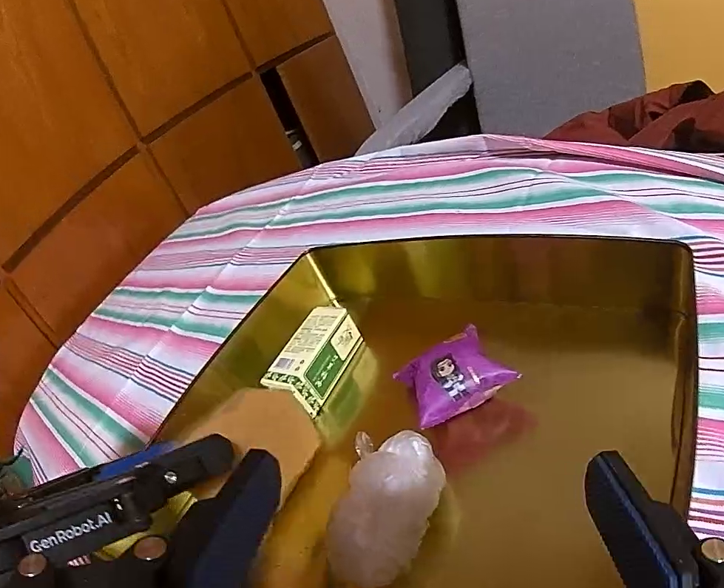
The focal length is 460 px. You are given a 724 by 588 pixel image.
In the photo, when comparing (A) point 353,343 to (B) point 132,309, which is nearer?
(A) point 353,343

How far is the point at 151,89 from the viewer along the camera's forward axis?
0.835 m

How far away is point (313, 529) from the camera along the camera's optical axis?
0.730ft

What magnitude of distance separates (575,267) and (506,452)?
11.4 centimetres

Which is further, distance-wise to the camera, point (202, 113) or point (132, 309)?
point (202, 113)

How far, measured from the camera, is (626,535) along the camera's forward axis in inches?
2.95

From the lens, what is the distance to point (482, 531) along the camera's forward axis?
0.184 meters

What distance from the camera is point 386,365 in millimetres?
294

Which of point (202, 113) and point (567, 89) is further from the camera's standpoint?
point (202, 113)

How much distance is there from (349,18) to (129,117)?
787mm

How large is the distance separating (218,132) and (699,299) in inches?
40.46

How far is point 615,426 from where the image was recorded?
19.2 centimetres

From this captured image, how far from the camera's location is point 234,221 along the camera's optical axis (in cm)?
65.6

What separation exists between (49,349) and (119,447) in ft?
1.646

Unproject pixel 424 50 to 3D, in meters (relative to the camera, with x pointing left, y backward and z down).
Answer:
(-0.134, -1.017, -0.611)

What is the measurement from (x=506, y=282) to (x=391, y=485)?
156 millimetres

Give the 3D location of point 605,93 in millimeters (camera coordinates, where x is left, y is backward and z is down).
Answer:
(-464, -750, -413)

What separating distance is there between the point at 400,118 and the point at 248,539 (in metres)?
0.771

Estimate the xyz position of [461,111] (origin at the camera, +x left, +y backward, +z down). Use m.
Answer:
(-0.213, -0.966, -0.421)

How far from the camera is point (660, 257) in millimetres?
203

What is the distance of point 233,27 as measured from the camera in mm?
978

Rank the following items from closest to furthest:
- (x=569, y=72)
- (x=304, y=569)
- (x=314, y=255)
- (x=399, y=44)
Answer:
(x=304, y=569) → (x=314, y=255) → (x=569, y=72) → (x=399, y=44)

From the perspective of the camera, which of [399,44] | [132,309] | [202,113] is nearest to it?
[132,309]
